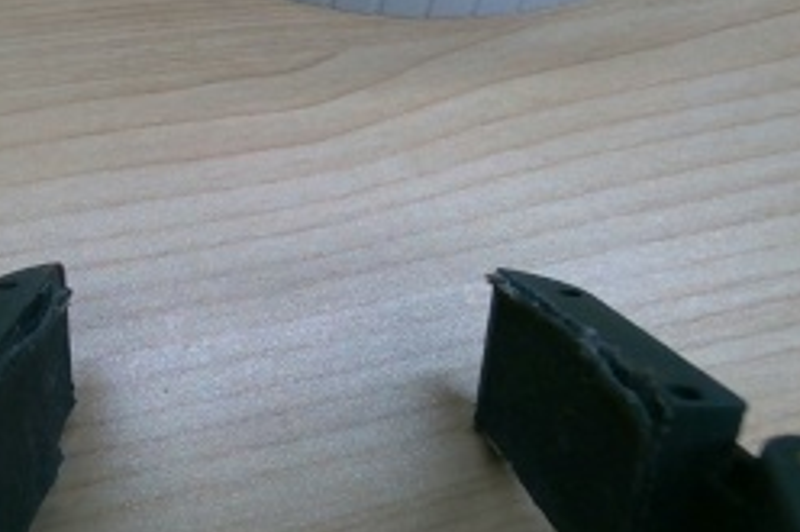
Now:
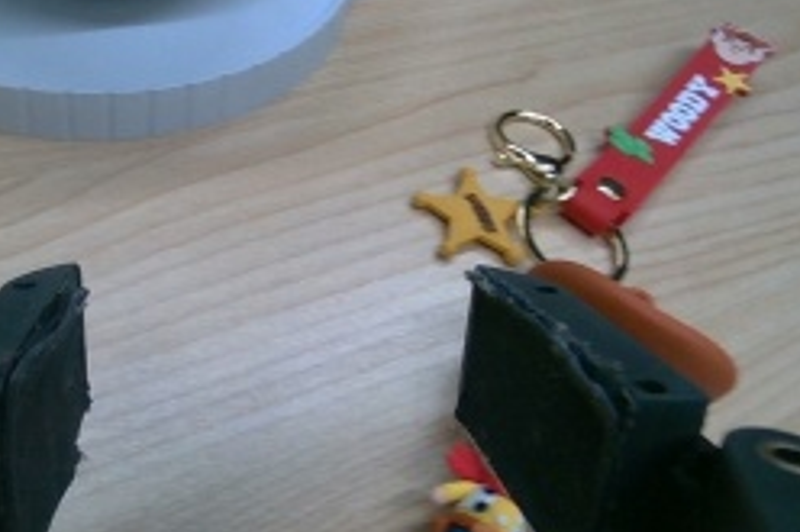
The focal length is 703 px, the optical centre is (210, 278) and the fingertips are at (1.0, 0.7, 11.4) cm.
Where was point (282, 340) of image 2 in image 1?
[660, 276]
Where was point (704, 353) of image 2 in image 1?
out of view
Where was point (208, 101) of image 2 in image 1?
out of view
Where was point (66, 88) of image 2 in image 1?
out of view
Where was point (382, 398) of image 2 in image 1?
out of view
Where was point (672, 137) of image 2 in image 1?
out of view
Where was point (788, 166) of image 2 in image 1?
out of view
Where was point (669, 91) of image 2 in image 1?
out of view
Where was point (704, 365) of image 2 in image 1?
out of view
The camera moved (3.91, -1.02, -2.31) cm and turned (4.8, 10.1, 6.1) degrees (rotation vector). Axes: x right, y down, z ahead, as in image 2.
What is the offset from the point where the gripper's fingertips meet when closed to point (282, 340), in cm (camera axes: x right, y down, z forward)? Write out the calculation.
In image 1: (660, 276)
Lens distortion: small
Without the rotation = (660, 276) rotated by (-4.8, -10.1, -6.1) degrees = (502, 295)
Shift in x = 502 − 282 = 220 px
Pixels from centre = 502 − 210 = 292 px
Depth = (focal length × move right − pixels from centre × move ahead) ÷ shift = (703 × 3.91 − 292 × (-2.31)) ÷ 220 = (2748.73 − (-674.52)) ÷ 220 = 3423.25 ÷ 220 = 15.6 cm
Right of the camera = (x − centre x) × depth ÷ focal length = (282 − 210) × 15.6 ÷ 703 = 1.6 cm
Down from the camera = (y − centre y) × depth ÷ focal length = (340 − 278) × 15.6 ÷ 703 = 1.4 cm
Offset = (right, down, depth) − fingertips = (1.6, 1.4, 15.6) − (1.0, 0.7, 11.4) = (0.6, 0.7, 4.2) cm
Is that point where the fingertips would close? no
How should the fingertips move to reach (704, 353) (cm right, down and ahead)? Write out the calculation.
In image 1: out of view, so can't triangulate
Depth ≈ 12.2 cm
Right of the camera = (x − centre x) × depth ÷ focal length = (704 − 210) × 12.2 ÷ 703 = 8.6 cm
Down from the camera = (y − centre y) × depth ÷ focal length = (353 − 278) × 12.2 ÷ 703 = 1.3 cm
Offset = (right, down, depth) − fingertips = (8.6, 1.3, 12.2) − (1.0, 0.7, 11.4) = (7.6, 0.6, 0.8) cm
Is that point where the fingertips would close? no
